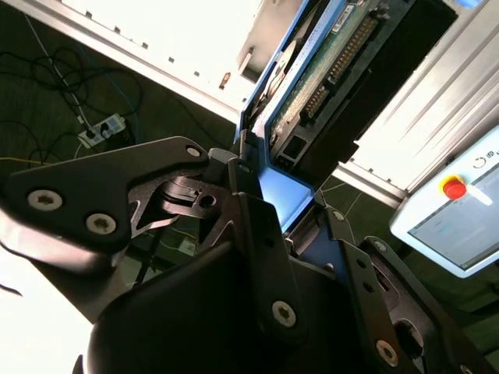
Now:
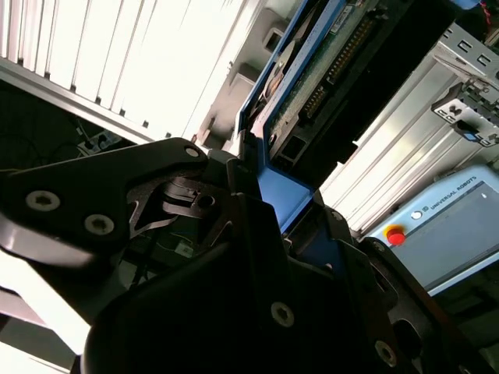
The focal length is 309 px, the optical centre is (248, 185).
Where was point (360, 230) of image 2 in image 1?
[407, 189]
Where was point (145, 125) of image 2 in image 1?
[171, 60]
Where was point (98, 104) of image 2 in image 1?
[117, 33]
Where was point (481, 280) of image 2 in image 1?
[498, 275]
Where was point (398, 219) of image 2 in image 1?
[457, 169]
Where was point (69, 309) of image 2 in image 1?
on the gripper
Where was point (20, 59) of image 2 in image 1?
out of view
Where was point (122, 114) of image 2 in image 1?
[144, 47]
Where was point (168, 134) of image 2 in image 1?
[197, 71]
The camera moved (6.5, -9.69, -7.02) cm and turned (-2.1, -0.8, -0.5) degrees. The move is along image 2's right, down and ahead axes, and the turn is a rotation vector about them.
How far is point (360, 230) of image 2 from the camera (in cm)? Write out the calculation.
Match in image 1: (407, 189)
Lens distortion: small
Without the rotation = (407, 189) rotated by (2.1, 0.8, 0.5) degrees = (413, 179)
Shift in x = 413 - 360 = 53 px
Pixels from centre = 413 - 248 = 165 px
Depth = (focal length * move right - pixels from centre * move ahead) / shift = (309 * 6.5 - 165 * (-7.02)) / 53 = (2008.5 - (-1158.3)) / 53 = 3166.8 / 53 = 59.8 cm
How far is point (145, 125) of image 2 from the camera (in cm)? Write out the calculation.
Match in image 1: (171, 60)
Lens distortion: small
Without the rotation = (171, 60) rotated by (2.1, 0.8, 0.5) degrees = (176, 46)
Shift in y = 46 - 125 = -79 px
Pixels from centre = 46 - 185 = -139 px
Depth = (focal length * move down - pixels from centre * move ahead) / shift = (309 * (-9.69) - (-139) * (-7.02)) / (-79) = (-2994.21 - 975.78) / (-79) = -3969.99 / (-79) = 50.3 cm
